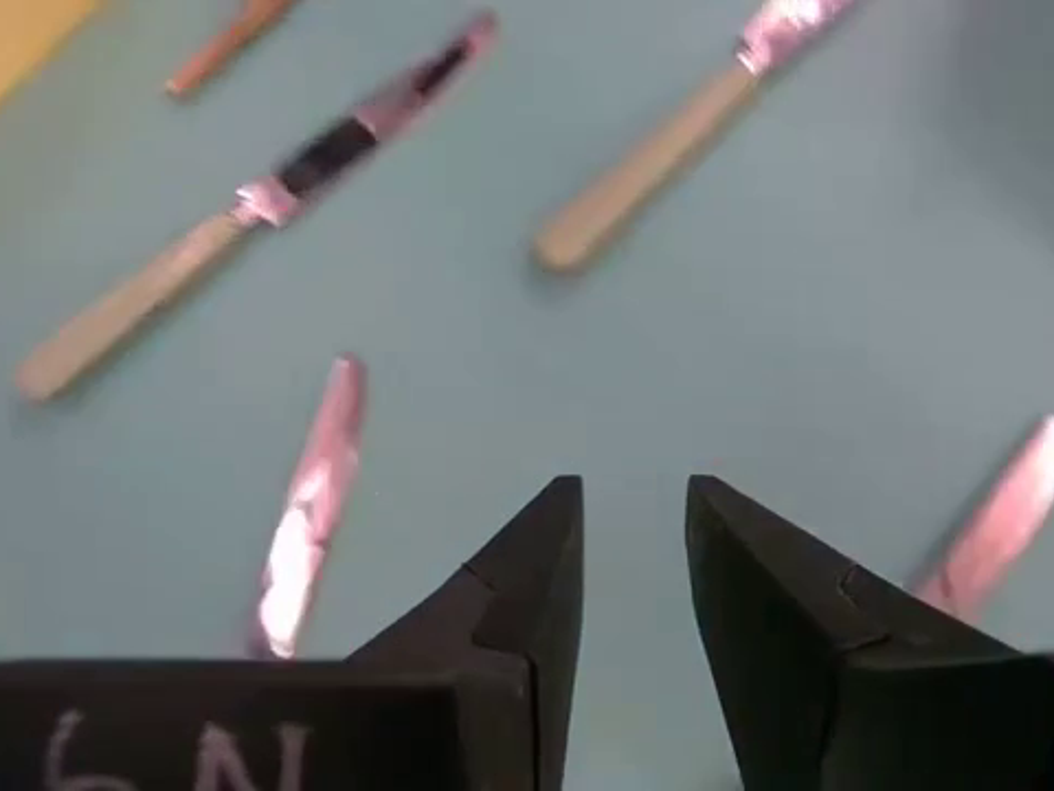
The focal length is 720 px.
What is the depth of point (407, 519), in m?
0.233
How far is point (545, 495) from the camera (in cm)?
9.6
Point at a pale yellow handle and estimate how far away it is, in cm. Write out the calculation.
Pixel: (593, 218)
Endpoints: (544, 265), (743, 66)
Size in the image = √((743 - 544)² + (265 - 66)²) = 281 px
Physical size ≈ 9.7 cm
Distance = focal length · physical size / size in the image = 720 · 9.7 / 281 = 24.9 cm
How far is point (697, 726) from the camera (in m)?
0.208
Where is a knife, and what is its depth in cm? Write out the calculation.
Pixel: (330, 462)
Endpoints: (286, 500), (338, 519)
Size in the image = √((338 - 286)² + (519 - 500)²) = 55 px
Physical size ≈ 1.9 cm
Distance = focal length · physical size / size in the image = 720 · 1.9 / 55 = 24.9 cm
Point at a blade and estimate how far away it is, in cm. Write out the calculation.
Pixel: (1004, 526)
Endpoints: (984, 505), (1033, 539)
Size in the image = √((1033 - 984)² + (539 - 505)²) = 60 px
Physical size ≈ 1.6 cm
Distance = focal length · physical size / size in the image = 720 · 1.6 / 60 = 19.2 cm
